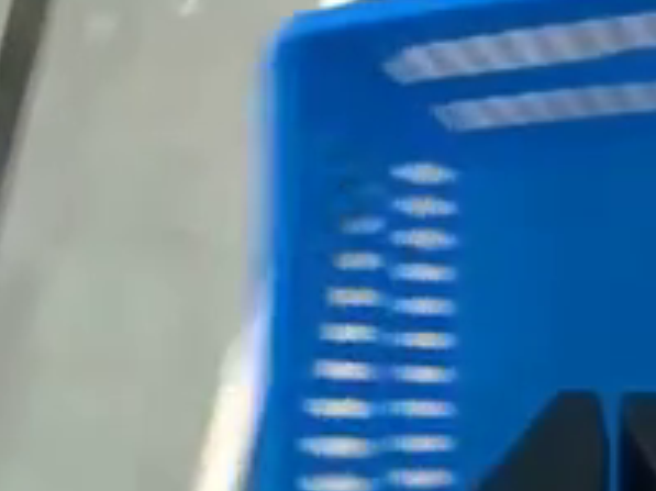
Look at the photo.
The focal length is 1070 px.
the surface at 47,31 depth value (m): 1.48
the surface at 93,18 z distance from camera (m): 1.44
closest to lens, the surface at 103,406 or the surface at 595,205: surface at 595,205
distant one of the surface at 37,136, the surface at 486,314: surface at 37,136
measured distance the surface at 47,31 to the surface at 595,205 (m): 1.34
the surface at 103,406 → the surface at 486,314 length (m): 1.17
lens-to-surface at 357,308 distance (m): 0.24
